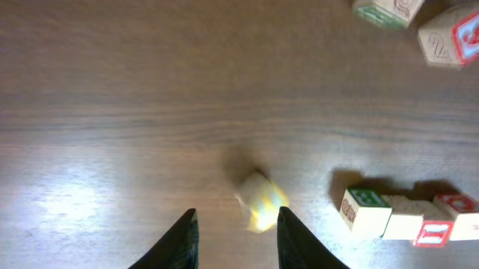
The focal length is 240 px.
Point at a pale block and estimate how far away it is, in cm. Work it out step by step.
Position in the image: (458, 205)
Edge pixels: (455, 194), (457, 240)
Size in the image = √((457 − 455)² + (240 − 194)²) = 46 px
Physical size ≈ 4.2 cm
Distance = focal length × physical size / size in the image = 240 × 4.2 / 46 = 21.9 cm
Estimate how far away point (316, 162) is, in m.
0.225
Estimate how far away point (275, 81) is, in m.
0.198
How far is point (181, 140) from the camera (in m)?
0.214
